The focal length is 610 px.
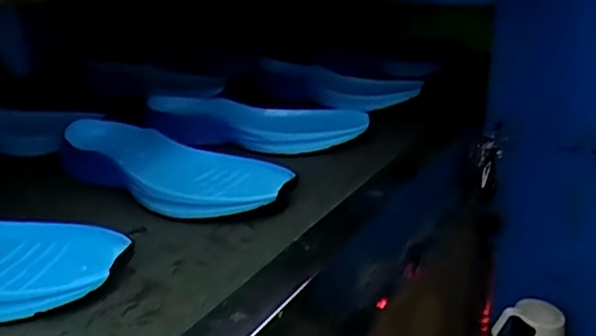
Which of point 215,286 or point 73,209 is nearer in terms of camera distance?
point 215,286

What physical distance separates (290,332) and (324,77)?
480 millimetres

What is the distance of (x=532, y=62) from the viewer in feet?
1.77

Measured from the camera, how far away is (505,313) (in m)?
0.75

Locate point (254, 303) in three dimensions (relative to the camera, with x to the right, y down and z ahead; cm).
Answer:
(-2.9, 9.0, 40.5)

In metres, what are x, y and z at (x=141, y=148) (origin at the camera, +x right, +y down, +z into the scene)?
(-0.158, -0.020, 0.612)

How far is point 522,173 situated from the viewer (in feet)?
2.60

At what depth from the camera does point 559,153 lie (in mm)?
739

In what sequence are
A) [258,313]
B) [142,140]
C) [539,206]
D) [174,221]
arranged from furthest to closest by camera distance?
[539,206] > [142,140] > [174,221] > [258,313]

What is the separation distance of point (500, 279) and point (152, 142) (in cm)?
52.5

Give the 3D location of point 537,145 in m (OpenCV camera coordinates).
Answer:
(0.290, -0.028, 0.732)

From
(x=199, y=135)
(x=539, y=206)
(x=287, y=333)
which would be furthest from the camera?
(x=287, y=333)

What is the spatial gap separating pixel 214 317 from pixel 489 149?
1.732ft

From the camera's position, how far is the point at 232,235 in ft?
1.66

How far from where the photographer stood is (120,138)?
624mm

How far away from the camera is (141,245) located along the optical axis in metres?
0.49

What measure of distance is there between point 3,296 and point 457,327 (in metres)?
0.57

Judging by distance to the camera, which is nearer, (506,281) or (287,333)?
(506,281)

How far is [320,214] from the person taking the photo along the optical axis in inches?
21.25

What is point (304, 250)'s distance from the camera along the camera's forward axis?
1.527 ft

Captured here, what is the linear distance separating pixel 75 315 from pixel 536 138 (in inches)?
21.80

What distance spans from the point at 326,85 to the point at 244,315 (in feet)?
1.59

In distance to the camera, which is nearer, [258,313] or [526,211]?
[258,313]
